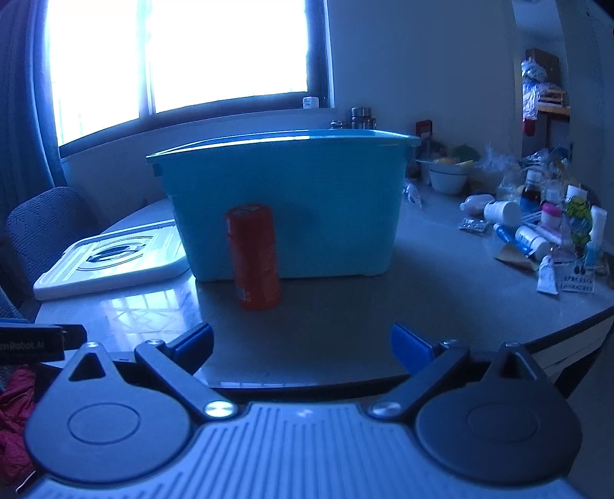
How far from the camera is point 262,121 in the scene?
874 mm

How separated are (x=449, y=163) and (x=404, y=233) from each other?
1.228 feet

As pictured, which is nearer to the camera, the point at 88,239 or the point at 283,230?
the point at 283,230

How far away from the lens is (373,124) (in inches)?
32.79

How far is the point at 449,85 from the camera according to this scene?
80.0 cm

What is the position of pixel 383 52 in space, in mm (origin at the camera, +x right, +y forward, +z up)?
(272, 756, 697)

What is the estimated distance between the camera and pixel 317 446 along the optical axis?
4.4cm

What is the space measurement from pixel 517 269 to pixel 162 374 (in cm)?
45.4

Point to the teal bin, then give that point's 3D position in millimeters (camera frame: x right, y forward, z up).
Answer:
(292, 200), at (-12, 296, 61)

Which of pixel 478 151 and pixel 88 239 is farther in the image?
pixel 478 151

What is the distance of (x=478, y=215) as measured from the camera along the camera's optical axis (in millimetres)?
538

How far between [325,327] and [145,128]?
43.33 inches

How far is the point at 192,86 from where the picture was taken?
0.947m

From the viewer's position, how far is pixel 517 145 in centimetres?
90.1

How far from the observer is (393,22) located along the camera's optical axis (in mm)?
700

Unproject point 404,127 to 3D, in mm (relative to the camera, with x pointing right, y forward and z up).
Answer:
(350, 874, 453)

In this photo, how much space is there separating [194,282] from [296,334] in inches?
6.80

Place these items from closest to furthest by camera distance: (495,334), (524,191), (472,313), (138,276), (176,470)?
(176,470) → (495,334) → (472,313) → (138,276) → (524,191)
